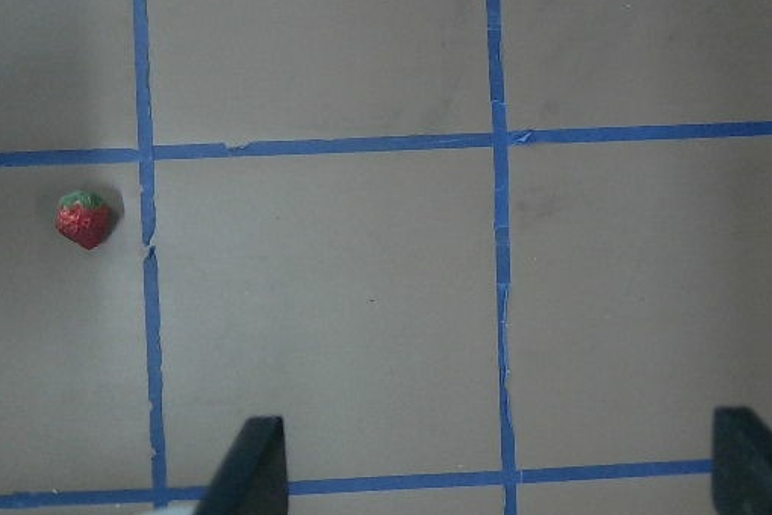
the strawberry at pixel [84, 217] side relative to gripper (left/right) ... left
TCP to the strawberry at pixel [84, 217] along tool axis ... 11.6 in
